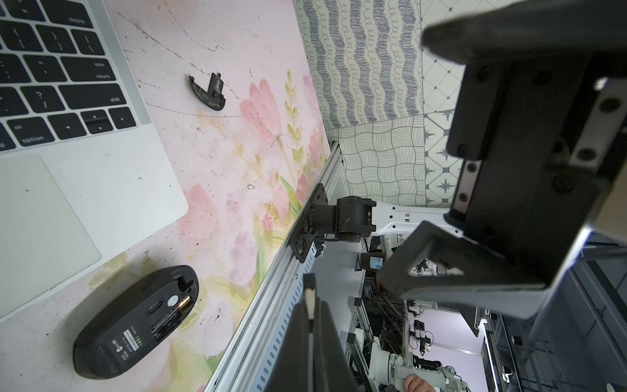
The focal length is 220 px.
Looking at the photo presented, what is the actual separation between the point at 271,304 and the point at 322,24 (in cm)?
62.5

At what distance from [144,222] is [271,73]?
0.325m

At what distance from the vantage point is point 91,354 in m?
0.163

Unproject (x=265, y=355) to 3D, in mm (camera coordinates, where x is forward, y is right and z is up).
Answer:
(369, -75, -259)

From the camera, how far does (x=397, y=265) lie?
113 millimetres

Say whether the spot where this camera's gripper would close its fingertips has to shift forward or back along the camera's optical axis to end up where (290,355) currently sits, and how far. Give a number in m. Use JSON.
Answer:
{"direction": "back", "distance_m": 0.028}

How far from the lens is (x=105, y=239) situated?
18.4 cm

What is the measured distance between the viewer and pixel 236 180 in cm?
33.0

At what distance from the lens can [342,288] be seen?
0.709 metres

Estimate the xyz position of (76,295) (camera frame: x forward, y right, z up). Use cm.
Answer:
(17.4, -18.5, -7.8)

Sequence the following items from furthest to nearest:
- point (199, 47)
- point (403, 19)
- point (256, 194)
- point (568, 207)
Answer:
point (403, 19) → point (256, 194) → point (199, 47) → point (568, 207)

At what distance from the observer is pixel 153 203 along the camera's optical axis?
218 millimetres

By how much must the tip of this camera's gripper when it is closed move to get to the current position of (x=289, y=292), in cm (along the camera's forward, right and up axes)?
(34.5, -4.0, -14.0)

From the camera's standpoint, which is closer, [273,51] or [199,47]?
[199,47]

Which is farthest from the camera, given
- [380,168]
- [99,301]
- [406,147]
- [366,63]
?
[380,168]

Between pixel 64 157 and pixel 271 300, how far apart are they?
1.082ft

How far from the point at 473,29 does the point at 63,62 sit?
10.15 inches

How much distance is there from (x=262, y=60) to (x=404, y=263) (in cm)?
39.7

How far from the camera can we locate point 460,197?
0.151 meters

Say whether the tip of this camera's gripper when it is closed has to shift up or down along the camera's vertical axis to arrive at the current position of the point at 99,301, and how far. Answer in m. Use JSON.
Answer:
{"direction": "down", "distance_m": 0.037}

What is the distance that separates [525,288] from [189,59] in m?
0.354

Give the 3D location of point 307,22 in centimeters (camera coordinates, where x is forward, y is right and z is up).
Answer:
(57.7, -0.6, 41.3)

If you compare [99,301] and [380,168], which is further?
[380,168]

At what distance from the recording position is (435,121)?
0.600 meters

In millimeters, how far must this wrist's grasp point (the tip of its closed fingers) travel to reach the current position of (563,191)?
127

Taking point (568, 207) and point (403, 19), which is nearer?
point (568, 207)

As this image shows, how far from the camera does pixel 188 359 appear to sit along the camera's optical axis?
25.5 cm
